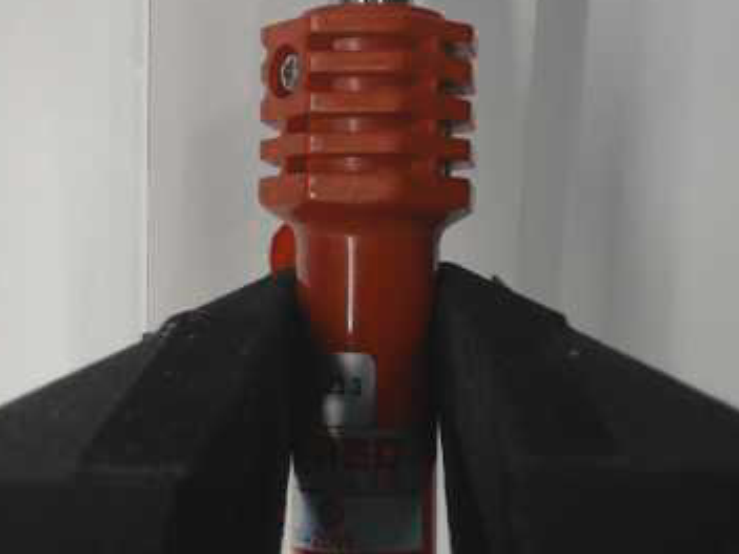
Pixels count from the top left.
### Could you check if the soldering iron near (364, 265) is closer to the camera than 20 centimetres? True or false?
true

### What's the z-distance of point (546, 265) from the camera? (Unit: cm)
23.2 centimetres

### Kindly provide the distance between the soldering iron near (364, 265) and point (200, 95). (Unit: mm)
66 millimetres

